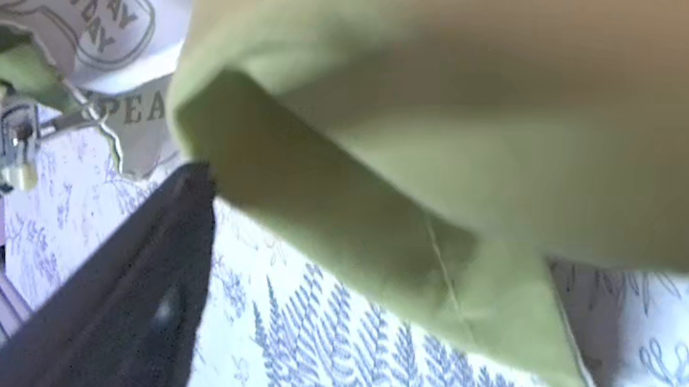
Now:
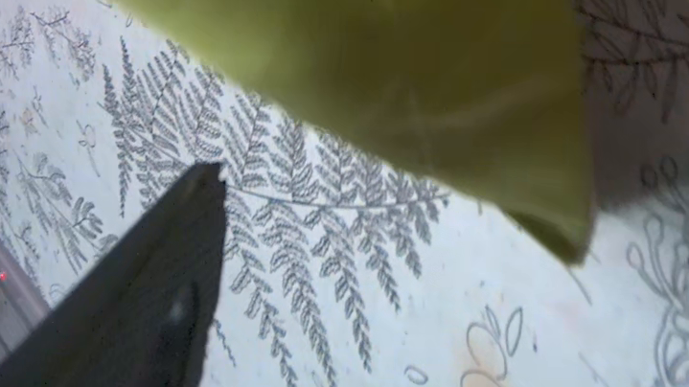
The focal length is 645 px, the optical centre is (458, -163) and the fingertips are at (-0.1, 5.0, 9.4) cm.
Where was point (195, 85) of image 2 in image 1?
[328, 313]
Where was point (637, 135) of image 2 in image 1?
[632, 324]
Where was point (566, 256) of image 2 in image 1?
out of view
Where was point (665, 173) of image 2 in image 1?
[654, 353]
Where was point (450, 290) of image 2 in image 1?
out of view
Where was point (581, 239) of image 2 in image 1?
out of view
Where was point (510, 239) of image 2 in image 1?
out of view
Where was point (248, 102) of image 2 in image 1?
[370, 323]
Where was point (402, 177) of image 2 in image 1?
[488, 376]
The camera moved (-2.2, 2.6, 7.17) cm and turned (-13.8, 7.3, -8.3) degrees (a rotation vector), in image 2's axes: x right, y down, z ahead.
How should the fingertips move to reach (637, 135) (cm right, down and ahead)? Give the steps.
In image 1: (632, 324)
Lens distortion: small
With the camera's turn undone = (632, 324) rotated by (13.8, -7.3, 8.3) degrees = (479, 119)
Parallax in x = 479 - 637 = -158 px
Pixels from centre = 479 - 458 = 21 px
Depth = (focal length * move right - pixels from centre * move ahead) / parallax = (645 * (-2.2) - 21 * 7.17) / (-158) = (-1419 - 150.57) / (-158) = -1569.57 / (-158) = 9.9 cm
Right of the camera ~ 2.8 cm
Down from the camera ~ 4.3 cm
Offset = (right, down, depth) - fingertips = (2.8, 4.3, 9.9) - (-0.1, 5.0, 9.4) = (2.9, -0.7, 0.5) cm
Would closing now pinch that exact spot? maybe
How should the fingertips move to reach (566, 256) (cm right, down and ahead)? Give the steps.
In image 1: out of view, so can't triangulate
Depth ~ 10.6 cm
Right of the camera ~ 1.8 cm
Down from the camera ~ 6.5 cm
Offset = (right, down, depth) - fingertips = (1.8, 6.5, 10.6) - (-0.1, 5.0, 9.4) = (1.9, 1.5, 1.2) cm
Would closing now pinch that exact spot? maybe
